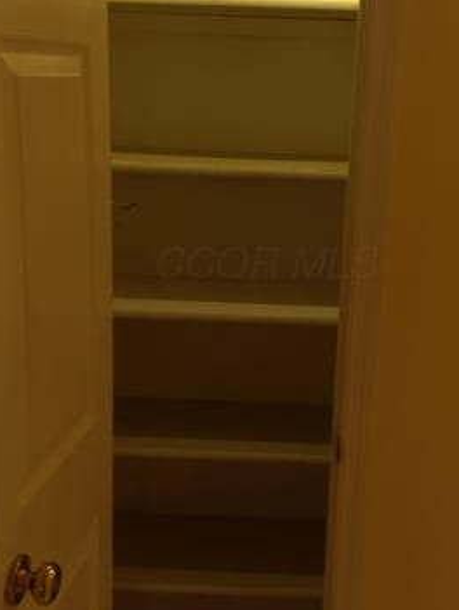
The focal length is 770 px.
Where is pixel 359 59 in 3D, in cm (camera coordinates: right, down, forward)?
(20, -37, 115)

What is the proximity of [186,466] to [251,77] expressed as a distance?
1.08 metres

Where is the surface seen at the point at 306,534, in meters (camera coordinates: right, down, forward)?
(0.22, 0.62, 2.15)

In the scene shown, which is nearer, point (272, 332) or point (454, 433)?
point (454, 433)

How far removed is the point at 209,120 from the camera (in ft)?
6.67

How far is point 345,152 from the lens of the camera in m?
2.02

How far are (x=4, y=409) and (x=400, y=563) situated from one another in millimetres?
842

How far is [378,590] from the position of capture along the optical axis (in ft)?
4.71

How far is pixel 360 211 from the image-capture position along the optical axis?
1.20 meters

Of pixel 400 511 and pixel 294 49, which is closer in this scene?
pixel 400 511

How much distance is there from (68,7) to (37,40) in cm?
11

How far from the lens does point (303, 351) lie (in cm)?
216

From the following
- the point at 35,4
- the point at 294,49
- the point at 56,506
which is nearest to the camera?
the point at 35,4

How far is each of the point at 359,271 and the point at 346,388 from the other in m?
0.20

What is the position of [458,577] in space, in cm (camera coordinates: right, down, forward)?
(42, 50, 142)

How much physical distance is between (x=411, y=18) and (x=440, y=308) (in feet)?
1.52

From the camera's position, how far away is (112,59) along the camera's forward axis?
1983 mm

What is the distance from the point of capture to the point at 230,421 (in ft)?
6.83

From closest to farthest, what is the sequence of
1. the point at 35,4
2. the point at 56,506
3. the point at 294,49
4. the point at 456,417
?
the point at 35,4, the point at 56,506, the point at 456,417, the point at 294,49

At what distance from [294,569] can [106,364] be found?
38.2 inches

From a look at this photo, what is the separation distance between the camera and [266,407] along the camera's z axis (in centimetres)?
218

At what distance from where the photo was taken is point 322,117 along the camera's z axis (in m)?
2.01

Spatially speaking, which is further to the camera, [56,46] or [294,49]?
[294,49]
